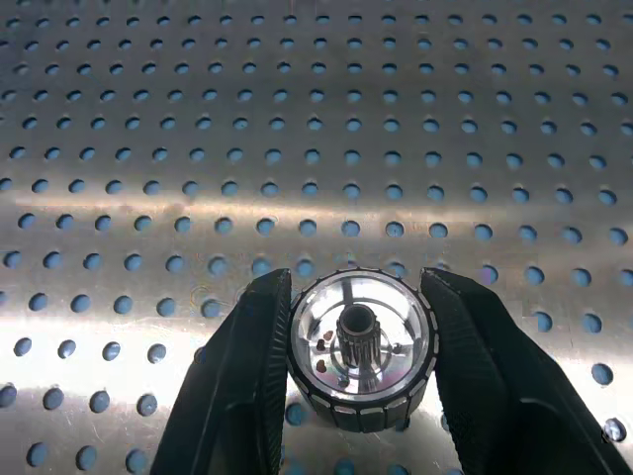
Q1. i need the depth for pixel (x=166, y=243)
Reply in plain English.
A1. I'd estimate 6.6 inches.

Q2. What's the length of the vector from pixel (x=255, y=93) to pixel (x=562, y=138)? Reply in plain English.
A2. It's about 5.9 inches.

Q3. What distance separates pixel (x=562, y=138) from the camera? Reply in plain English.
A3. About 7.1 inches.

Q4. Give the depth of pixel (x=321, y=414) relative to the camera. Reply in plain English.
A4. Around 3.4 inches.

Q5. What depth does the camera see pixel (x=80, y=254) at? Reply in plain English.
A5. Estimated at 6.5 inches.

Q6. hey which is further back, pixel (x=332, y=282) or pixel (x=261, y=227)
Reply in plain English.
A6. Pixel (x=261, y=227), it's more distant.

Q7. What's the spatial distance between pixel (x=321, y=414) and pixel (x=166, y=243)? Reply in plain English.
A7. 4.3 inches

